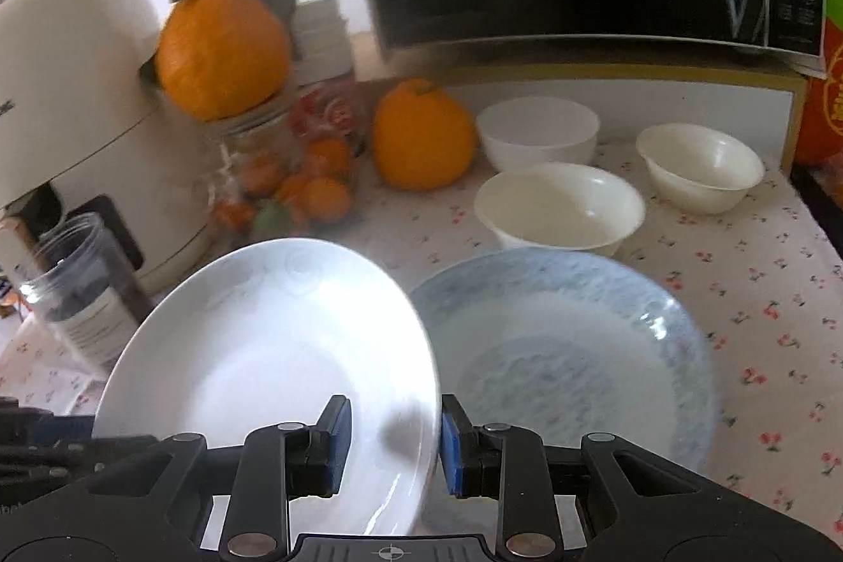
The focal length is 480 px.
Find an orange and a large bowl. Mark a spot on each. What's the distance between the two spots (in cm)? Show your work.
Orange: at (424, 134), depth ≈ 37.7 cm
Large bowl: at (555, 203), depth ≈ 34.7 cm
Difference in the image plane ≈ 11.7 cm
Depth difference = 37.7 − 34.7 = 3.0 cm
Total distance = √(difference in the image plane² + depth difference²) = √(11.7² + 3.0²) = 12.1 cm
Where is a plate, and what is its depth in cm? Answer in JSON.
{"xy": [279, 327], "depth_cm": 18.6}
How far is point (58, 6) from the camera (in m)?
0.24
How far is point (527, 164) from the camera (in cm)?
36.7
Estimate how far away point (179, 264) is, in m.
0.39
